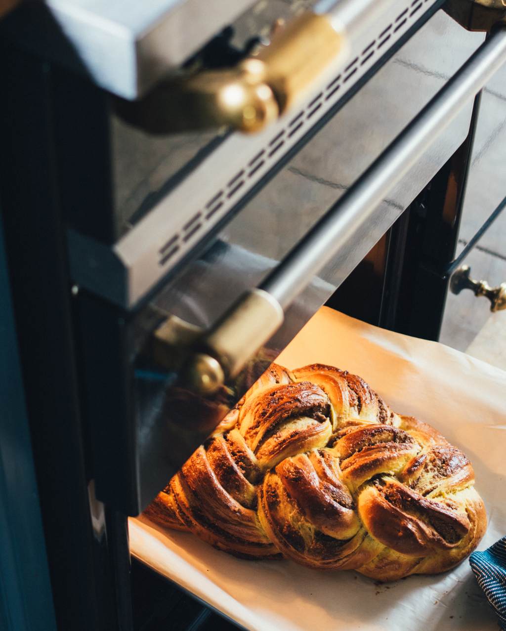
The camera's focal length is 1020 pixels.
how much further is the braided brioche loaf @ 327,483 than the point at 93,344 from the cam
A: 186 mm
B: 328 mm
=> B
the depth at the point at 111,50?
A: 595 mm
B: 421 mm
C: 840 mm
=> B
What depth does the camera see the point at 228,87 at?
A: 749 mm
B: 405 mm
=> B
